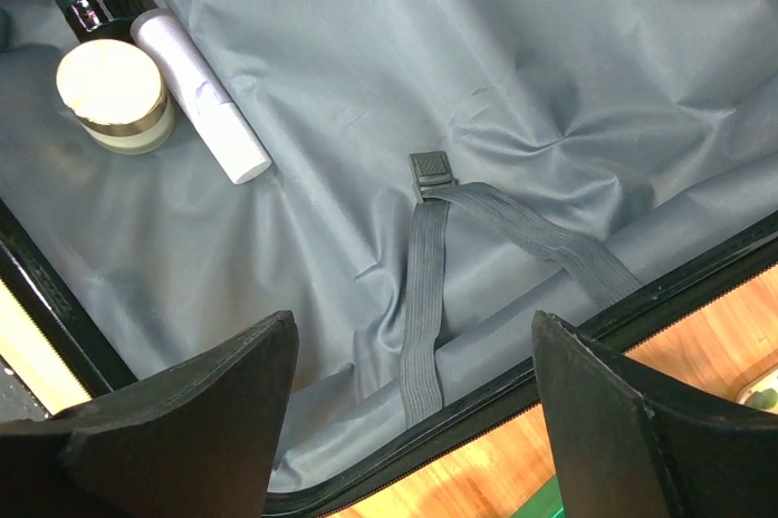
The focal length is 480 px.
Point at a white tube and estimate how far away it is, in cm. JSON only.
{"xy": [201, 94], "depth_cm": 30.6}
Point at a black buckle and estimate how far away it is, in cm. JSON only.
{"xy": [434, 168], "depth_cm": 30.7}
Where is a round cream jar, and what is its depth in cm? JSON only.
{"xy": [114, 94], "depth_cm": 28.2}
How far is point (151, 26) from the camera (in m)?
0.300
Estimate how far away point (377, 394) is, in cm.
27.2
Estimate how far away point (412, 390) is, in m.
0.259
